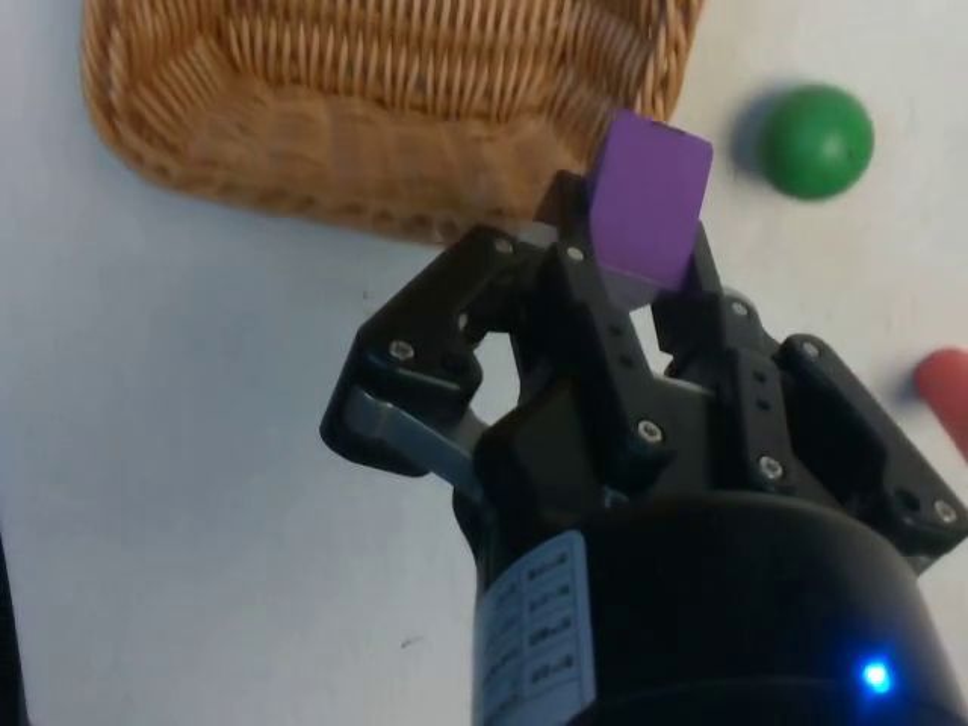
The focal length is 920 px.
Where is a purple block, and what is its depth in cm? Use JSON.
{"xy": [651, 174], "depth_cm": 22.0}
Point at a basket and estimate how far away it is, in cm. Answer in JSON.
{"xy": [421, 120], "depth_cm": 36.4}
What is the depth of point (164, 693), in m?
0.560
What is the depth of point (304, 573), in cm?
51.0
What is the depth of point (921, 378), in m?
0.434
